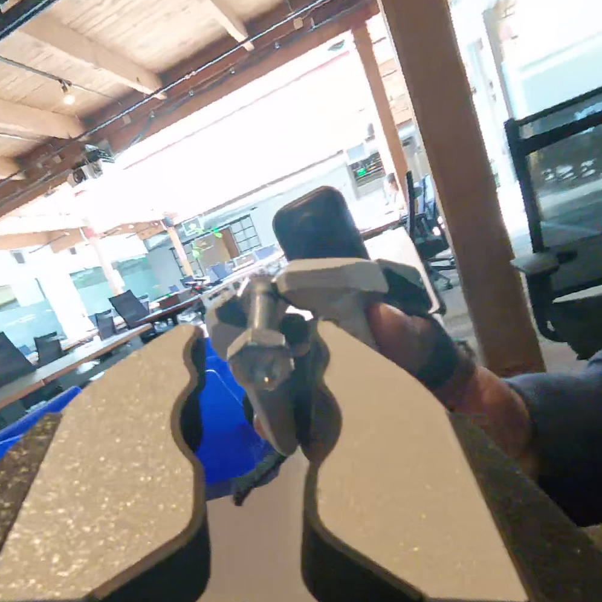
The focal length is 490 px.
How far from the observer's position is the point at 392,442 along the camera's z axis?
0.277 ft

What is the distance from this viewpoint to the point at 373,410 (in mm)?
93

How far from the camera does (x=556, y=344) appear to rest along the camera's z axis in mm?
2442

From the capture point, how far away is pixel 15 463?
7.4 cm

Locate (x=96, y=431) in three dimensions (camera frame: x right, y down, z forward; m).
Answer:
(-0.037, 0.024, 0.082)

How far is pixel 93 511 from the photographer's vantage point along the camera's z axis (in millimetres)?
66

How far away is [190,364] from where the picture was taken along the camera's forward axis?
0.344 feet

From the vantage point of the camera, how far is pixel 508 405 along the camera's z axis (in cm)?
23.6

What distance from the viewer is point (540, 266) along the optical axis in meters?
1.331

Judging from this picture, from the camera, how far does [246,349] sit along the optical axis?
12.9 cm
